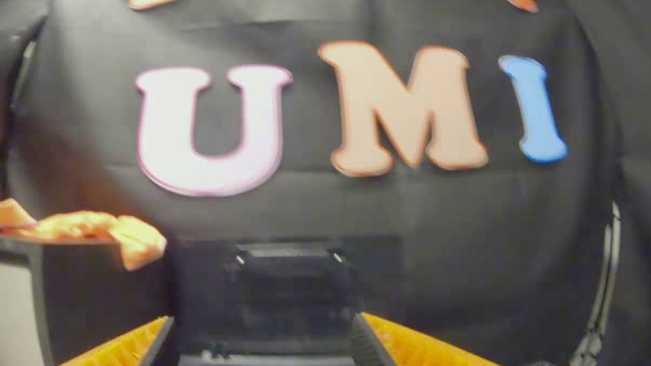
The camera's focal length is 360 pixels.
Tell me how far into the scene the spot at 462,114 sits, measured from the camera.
64.4 centimeters.
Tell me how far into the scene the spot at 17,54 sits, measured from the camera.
52.4 centimeters.
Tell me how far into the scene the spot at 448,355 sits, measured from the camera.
10.3 centimeters.
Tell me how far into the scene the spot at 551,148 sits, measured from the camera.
67.4 centimeters.
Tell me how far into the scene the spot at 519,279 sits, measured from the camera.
62.3 centimeters.
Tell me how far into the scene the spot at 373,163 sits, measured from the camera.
59.5 centimeters.
